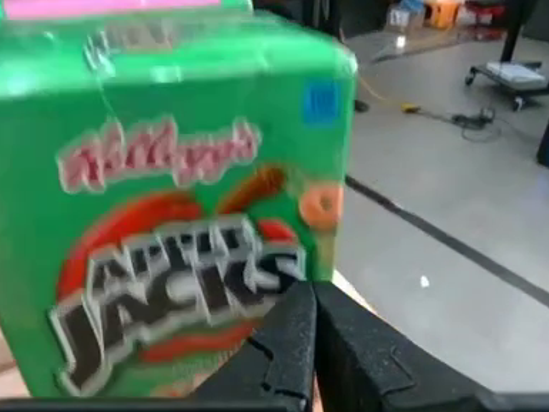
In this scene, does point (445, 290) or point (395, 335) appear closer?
point (395, 335)

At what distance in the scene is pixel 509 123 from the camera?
2.92 meters

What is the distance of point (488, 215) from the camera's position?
2038 mm

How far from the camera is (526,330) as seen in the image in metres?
1.49

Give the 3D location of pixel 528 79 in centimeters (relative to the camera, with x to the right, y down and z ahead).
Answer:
(178.0, -88.9, 326.2)

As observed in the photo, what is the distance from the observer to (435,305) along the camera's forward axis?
1575 mm

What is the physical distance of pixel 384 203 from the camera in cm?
213.3

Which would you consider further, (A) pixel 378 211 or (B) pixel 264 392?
(A) pixel 378 211

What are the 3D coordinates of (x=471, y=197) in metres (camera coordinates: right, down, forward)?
(0.920, -0.039, 2.166)

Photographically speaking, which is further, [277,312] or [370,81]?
[370,81]

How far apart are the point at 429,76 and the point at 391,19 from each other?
1270 mm

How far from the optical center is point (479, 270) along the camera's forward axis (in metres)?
1.74

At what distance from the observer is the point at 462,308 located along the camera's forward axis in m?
1.56

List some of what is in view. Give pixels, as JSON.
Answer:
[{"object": "green box", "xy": [150, 177]}]

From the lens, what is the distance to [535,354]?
1.40 metres

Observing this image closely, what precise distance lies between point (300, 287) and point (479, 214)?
2.15 meters

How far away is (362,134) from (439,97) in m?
0.92

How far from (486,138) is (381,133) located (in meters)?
0.61
